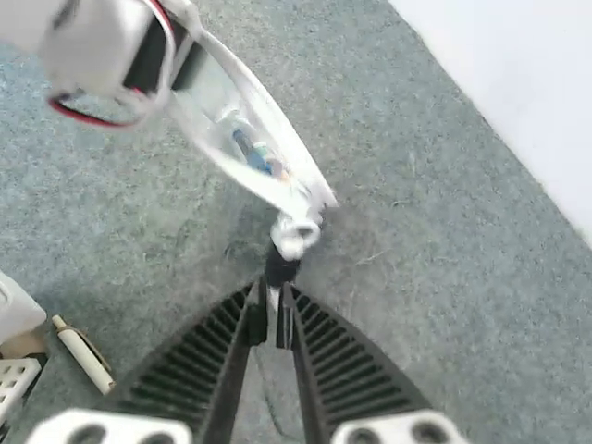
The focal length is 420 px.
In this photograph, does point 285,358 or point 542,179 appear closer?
point 285,358

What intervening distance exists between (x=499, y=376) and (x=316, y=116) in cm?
30.9

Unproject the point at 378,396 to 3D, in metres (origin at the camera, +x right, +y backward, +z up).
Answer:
(0.015, -0.087, -0.036)

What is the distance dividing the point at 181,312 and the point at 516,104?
39.7cm

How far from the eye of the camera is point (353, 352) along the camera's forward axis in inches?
3.94

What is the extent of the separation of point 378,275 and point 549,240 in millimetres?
209

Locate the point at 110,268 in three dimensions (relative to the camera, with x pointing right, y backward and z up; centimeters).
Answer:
(-15.7, -33.7, -3.7)

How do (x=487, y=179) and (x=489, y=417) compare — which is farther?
(x=487, y=179)

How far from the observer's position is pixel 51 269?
326mm

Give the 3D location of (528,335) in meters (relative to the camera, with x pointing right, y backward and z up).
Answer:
(0.217, -0.407, -0.110)

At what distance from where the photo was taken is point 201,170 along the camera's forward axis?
1.267ft

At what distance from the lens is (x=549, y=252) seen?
0.45 meters

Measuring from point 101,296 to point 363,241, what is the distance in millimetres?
231

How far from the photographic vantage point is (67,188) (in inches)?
13.82

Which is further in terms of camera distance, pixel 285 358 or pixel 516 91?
pixel 516 91

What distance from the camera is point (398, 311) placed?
1.252ft

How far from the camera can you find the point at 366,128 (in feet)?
1.49

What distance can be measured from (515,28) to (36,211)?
1.536ft

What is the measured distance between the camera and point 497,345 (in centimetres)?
39.5

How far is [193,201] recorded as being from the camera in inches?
14.74

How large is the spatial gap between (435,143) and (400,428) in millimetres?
431
